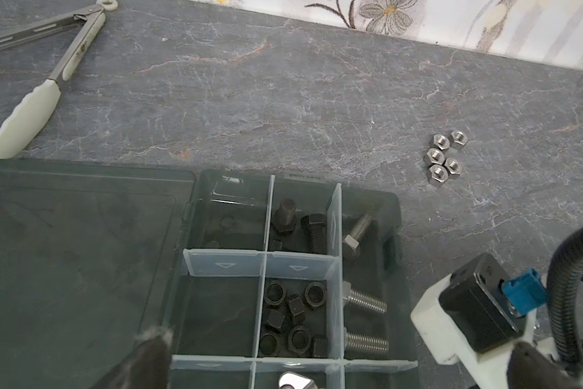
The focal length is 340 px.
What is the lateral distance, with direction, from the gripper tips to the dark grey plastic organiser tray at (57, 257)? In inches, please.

Should be 9.4 inches left.

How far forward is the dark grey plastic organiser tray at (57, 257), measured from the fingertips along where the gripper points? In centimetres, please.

Looks like 16.8 centimetres.

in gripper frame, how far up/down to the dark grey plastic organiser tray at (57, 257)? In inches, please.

Move the gripper 4.4 inches down.

